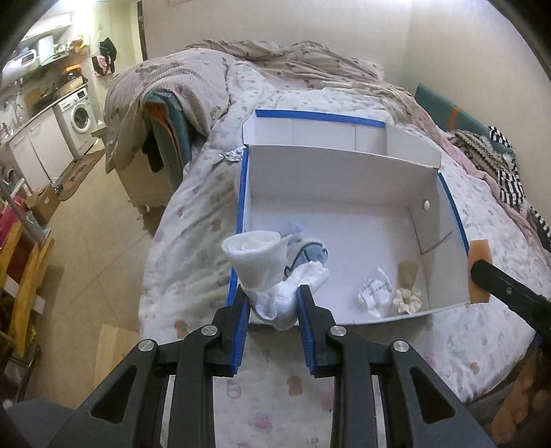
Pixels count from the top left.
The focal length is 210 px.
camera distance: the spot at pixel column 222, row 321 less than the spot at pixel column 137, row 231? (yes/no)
Yes.
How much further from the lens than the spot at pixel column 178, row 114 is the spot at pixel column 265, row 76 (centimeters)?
60.6 centimetres.
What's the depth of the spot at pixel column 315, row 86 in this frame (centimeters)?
105.6 centimetres.
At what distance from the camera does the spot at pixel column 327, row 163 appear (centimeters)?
30.3 centimetres.
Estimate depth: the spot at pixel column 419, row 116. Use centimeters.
80.0 centimetres.
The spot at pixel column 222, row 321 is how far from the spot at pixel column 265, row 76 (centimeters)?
140.2 centimetres.
